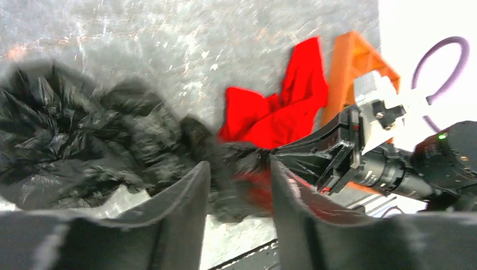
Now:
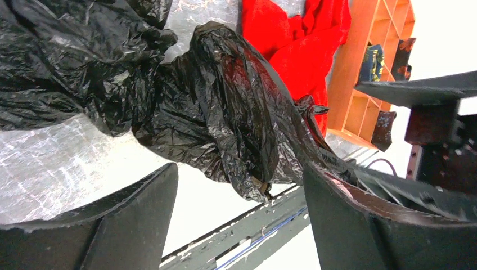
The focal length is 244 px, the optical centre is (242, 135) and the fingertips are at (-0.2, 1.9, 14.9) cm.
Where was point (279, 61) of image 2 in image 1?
[256, 130]
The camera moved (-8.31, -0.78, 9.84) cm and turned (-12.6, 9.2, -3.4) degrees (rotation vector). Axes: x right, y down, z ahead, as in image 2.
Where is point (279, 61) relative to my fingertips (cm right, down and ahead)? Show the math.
Same point in image 1: (256, 130)
Lens distortion: small
With the camera's turn undone = (256, 130) rotated by (12.6, -9.2, 3.4) degrees = (218, 75)
Parallax in x = 218 - 279 = -61 px
Pixels from centre = 218 - 242 = -24 px
Depth = (focal length · move right - pixels from centre · move ahead) / parallax = (244 · (-8.31) - (-24) · 9.84) / (-61) = (-2027.64 - (-236.16)) / (-61) = -1791.48 / (-61) = 29.4 cm
Right of the camera = (x - centre x) · depth / focal length = (279 - 242) · 29.4 / 244 = 4.5 cm
Down from the camera = (y - centre y) · depth / focal length = (61 - 135) · 29.4 / 244 = -8.9 cm
Offset = (right, down, depth) - fingertips = (4.5, -8.9, 29.4) - (-0.2, 1.9, 14.9) = (4.7, -10.8, 14.5) cm
If I closed now, would that point be between the fingertips? no
